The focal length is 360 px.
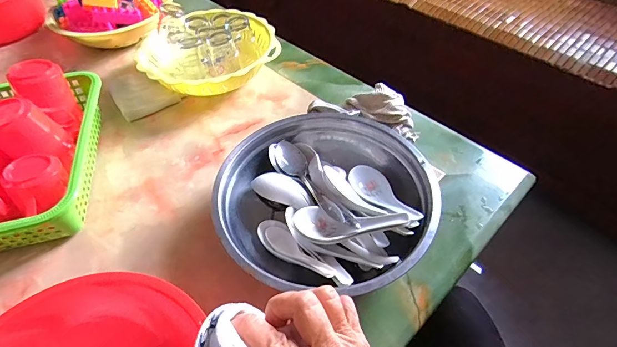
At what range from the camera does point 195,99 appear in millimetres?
646

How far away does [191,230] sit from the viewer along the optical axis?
1.545 feet

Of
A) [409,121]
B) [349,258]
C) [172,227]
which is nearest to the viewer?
[349,258]

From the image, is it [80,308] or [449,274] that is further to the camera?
[449,274]

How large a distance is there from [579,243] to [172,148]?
1.12 m

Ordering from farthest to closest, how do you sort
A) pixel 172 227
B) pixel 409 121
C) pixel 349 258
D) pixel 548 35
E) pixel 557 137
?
pixel 557 137, pixel 548 35, pixel 409 121, pixel 172 227, pixel 349 258

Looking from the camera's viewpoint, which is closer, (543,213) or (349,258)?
(349,258)

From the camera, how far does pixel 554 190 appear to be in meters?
1.09

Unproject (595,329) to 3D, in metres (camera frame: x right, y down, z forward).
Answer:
(0.850, 0.462, 1.057)

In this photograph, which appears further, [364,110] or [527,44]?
[527,44]

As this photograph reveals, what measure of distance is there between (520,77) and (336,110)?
0.60 meters

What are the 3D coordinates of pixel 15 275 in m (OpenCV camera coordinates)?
(-0.360, 0.126, 0.440)

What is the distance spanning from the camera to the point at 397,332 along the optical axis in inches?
15.13

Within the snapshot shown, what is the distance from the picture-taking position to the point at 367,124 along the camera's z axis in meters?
0.50

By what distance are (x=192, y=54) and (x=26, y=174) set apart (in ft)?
1.08

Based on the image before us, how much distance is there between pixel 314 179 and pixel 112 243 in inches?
10.89

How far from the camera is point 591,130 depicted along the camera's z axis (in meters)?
0.88

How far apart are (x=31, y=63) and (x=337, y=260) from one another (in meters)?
0.50

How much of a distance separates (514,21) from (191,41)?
2.455 feet

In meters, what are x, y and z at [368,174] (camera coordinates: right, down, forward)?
(0.082, 0.002, 0.484)

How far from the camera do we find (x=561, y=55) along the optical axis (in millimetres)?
789

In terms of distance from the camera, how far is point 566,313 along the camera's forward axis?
3.591ft

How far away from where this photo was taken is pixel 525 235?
108.2 cm
